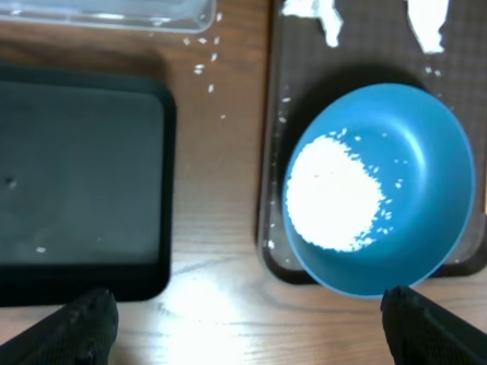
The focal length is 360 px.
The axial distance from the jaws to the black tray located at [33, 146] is 20 cm.
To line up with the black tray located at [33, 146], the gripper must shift left.
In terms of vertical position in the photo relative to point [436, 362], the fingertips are further up.
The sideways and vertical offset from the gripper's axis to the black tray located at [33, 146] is 18 cm to the left and 3 cm down.
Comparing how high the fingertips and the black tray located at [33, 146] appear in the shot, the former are lower.
